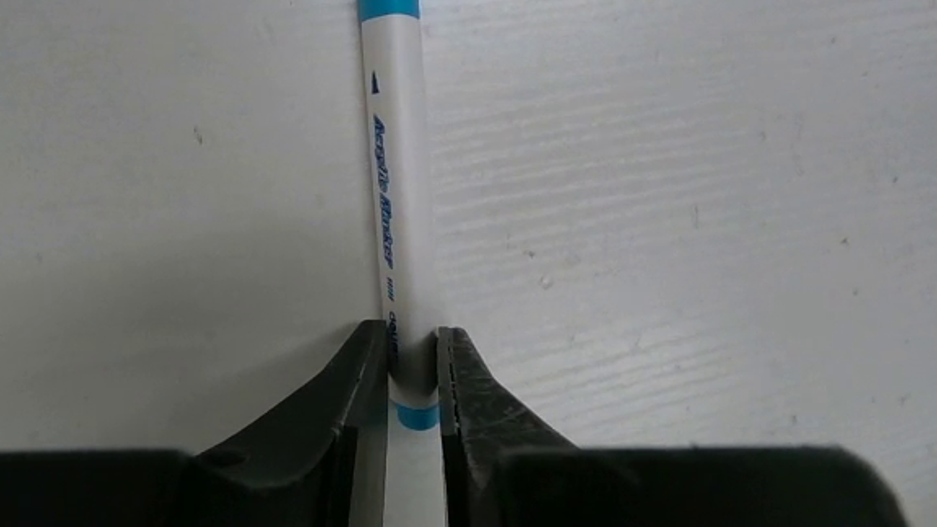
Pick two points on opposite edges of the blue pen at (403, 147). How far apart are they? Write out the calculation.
True span ≈ 1.2 cm
Opposite edges: (372, 149), (425, 146)
Span in the image = √((425 − 372)² + (149 − 146)²) = 53 px
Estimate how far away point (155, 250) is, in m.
0.140
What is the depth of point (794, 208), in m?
0.164
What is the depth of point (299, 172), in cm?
14.2
